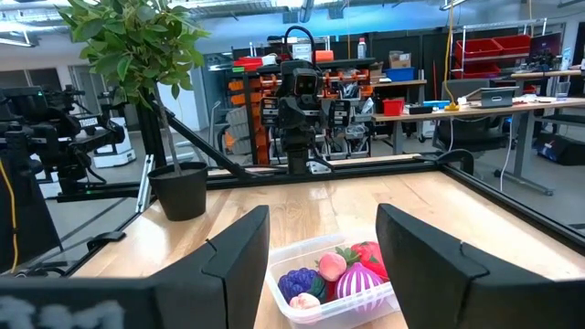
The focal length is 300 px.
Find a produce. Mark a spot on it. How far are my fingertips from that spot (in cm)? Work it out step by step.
Where the fingertips would meet: at (322, 216), depth ≈ 10.9 cm
Produce: at (332, 261), depth ≈ 32.2 cm
Ahead = object depth - fingertip depth = 32.2 - 10.9 = 21.3 cm
Right of the fingertips ≈ 3.2 cm
Down from the fingertips ≈ 8.6 cm
Total distance = √(ahead² + right² + down²) = √(21.3² + 3.2² + 8.6²) = 23.2 cm
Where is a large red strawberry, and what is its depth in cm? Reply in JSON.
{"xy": [366, 248], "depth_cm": 35.5}
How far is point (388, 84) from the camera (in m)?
3.859
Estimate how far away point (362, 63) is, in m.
2.223
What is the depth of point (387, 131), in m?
3.799
